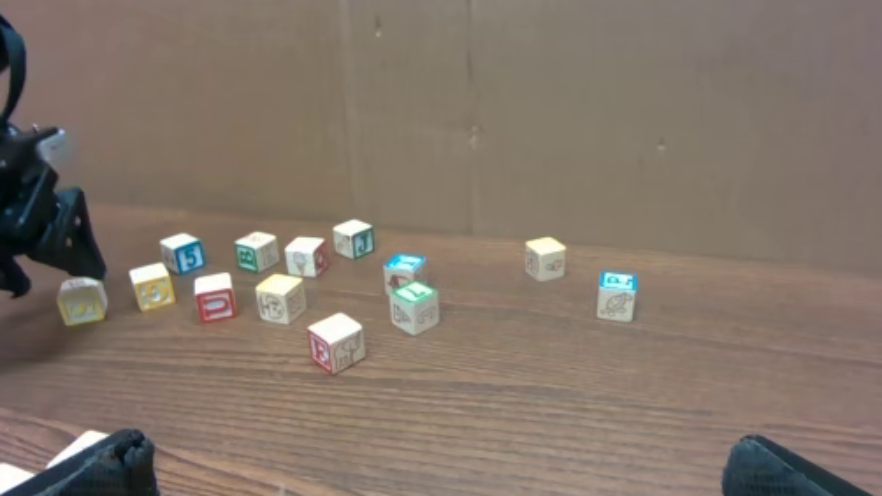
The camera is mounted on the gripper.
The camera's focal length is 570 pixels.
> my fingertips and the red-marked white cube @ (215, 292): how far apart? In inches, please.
17.3
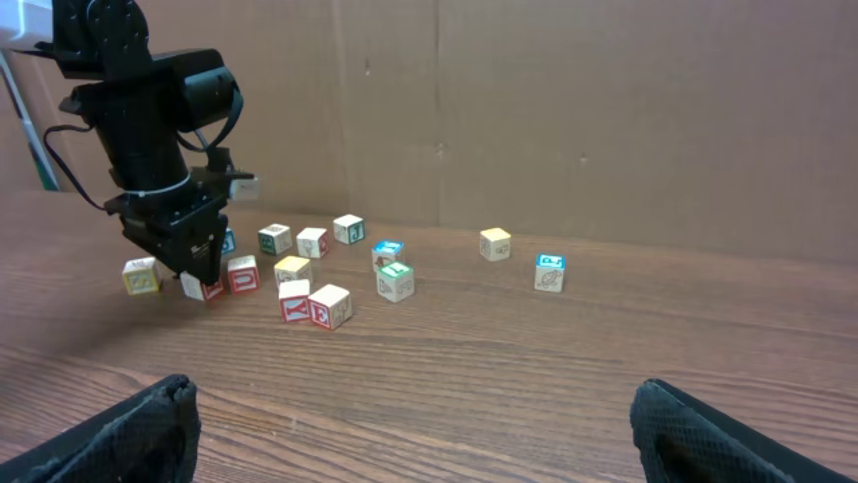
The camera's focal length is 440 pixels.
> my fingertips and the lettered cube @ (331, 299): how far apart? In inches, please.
13.4
